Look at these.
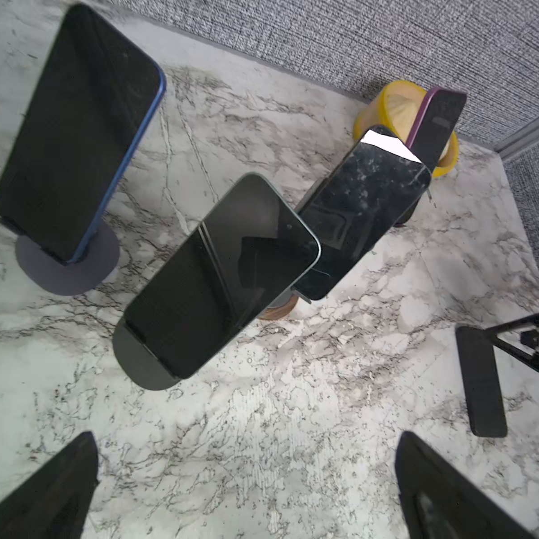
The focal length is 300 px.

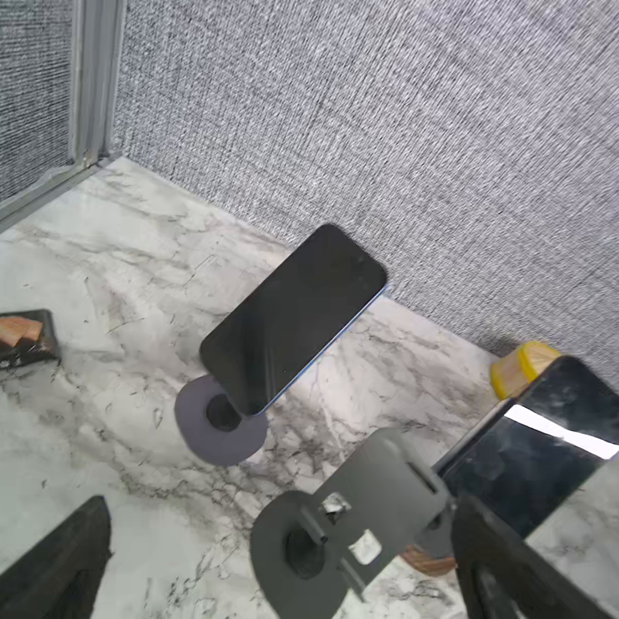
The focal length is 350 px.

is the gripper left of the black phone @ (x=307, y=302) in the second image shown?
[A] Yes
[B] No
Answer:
A
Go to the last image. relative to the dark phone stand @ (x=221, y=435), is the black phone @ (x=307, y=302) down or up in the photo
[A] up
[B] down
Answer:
A
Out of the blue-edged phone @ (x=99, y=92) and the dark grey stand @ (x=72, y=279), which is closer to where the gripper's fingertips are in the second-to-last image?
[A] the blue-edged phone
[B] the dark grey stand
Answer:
A
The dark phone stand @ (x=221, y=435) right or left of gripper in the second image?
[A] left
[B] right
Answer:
A
